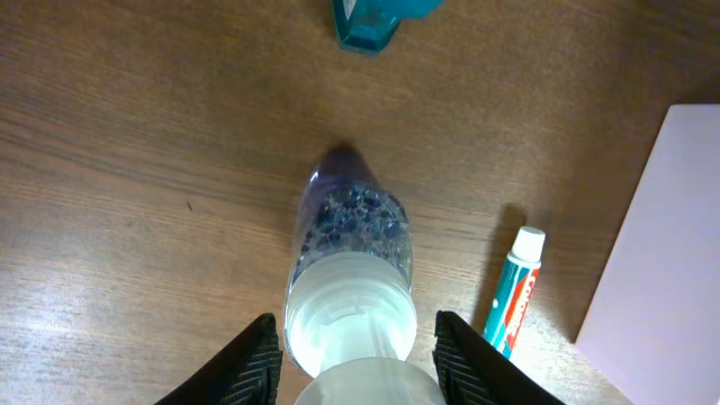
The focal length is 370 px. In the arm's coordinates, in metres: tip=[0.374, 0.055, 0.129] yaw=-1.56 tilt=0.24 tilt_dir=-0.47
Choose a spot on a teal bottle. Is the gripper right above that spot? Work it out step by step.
Teal bottle: at (358, 28)
Spot straight below the gripper: (357, 332)
Error right in the picture ≈ 0.010 m
Error up in the picture ≈ 0.093 m
Picture right, in the arm's axes = (cos(yaw), sin(yaw)) = (cos(-1.56), sin(-1.56)) = (0.011, -1.000)
Picture up, in the arm's axes = (-sin(yaw), cos(yaw)) = (1.000, 0.011)
Move = error right × picture right + error up × picture up = 0.010 × (0.011, -1.000) + 0.093 × (1.000, 0.011) = (0.093, -0.009) m
Target = tip + move = (0.374, 0.055) + (0.093, -0.009) = (0.467, 0.046) m
Distance to move = √(0.093² + (-0.009)²) = 0.093 m
Lined up (within 0.02 m)? 0.093 ≥ 0.02, so no
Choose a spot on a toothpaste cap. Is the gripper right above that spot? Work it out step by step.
Toothpaste cap: at (529, 243)
Spot straight below the gripper: (357, 332)
Error right in the picture ≈ 0.126 m
Error up in the picture ≈ -0.026 m (measured in the arm's xy plane; from this camera angle, the point appears above the landing spot)
Picture right, in the arm's axes = (cos(yaw), sin(yaw)) = (cos(-1.56), sin(-1.56)) = (0.011, -1.000)
Picture up, in the arm's axes = (-sin(yaw), cos(yaw)) = (1.000, 0.011)
Move = error right × picture right + error up × picture up = 0.126 × (0.011, -1.000) + (-0.026) × (1.000, 0.011) = (-0.025, -0.126) m
Target = tip + move = (0.374, 0.055) + (-0.025, -0.126) = (0.349, -0.071) m
Distance to move = √((-0.025)² + (-0.126)²) = 0.128 m
Lined up (within 0.02 m)? 0.128 ≥ 0.02, so no
